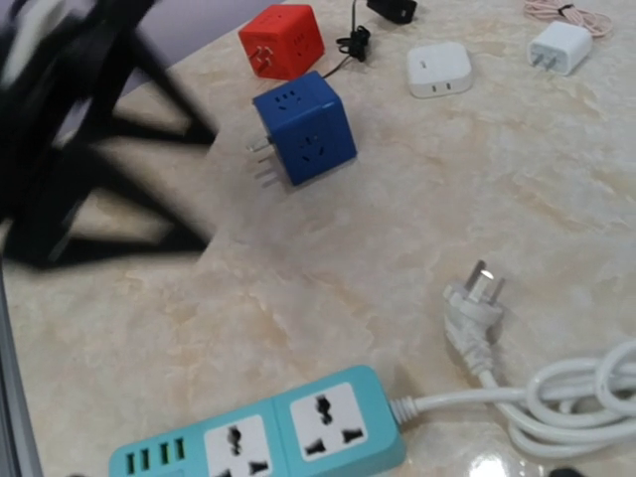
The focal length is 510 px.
Depth to the spot at (182, 458), please. Measure in millimeters. Approximately 250 mm
Along the viewing direction, how far away is the spot at (334, 204)? Measure in millimeters. Approximately 383 mm
whether the spot at (619, 177) is farther from the viewer than the spot at (565, 18)
Reply YES or NO. NO
What distance separates the spot at (218, 341) from the camera? Measure in millimeters. Approximately 331 mm
Is the separation between the spot at (70, 167) and the camera under 80 mm? Reply YES or NO. NO
Could you estimate how far the spot at (73, 335) is from the camera? Measure in millimeters. Approximately 373 mm
